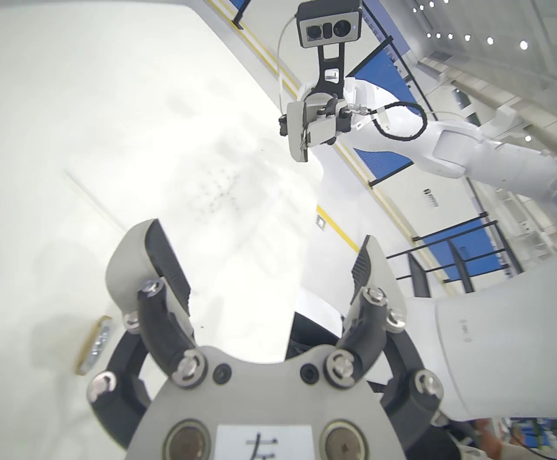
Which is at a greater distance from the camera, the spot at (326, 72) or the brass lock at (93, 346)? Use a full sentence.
Of the spot at (326, 72) and the brass lock at (93, 346), the more distant from the viewpoint is the spot at (326, 72).
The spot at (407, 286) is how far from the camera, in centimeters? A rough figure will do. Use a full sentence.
The range from the camera to the spot at (407, 286) is 297 cm.
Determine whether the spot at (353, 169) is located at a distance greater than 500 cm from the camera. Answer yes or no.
No.
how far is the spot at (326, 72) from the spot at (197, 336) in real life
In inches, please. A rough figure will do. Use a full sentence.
The spot at (326, 72) lies at a distance from the spot at (197, 336) of about 15 in.
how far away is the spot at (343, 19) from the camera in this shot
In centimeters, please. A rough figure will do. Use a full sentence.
In this image, the depth of the spot at (343, 19) is roughly 20 cm.
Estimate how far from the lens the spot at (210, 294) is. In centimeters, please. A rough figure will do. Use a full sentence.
The spot at (210, 294) has a depth from the camera of 27 cm.
